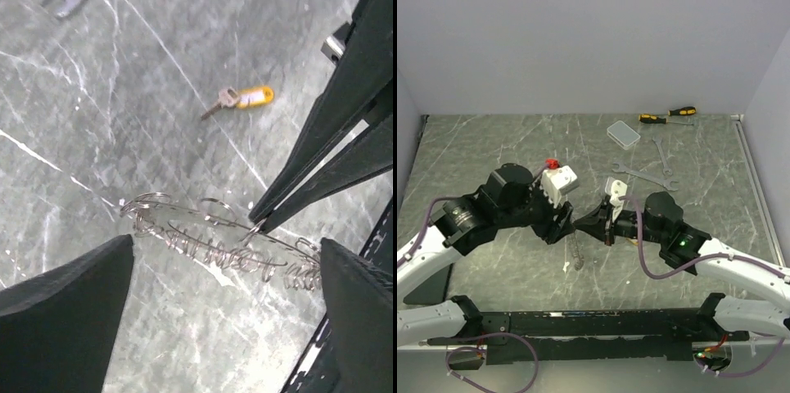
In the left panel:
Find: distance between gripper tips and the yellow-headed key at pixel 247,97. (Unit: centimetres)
roughly 31.8 centimetres
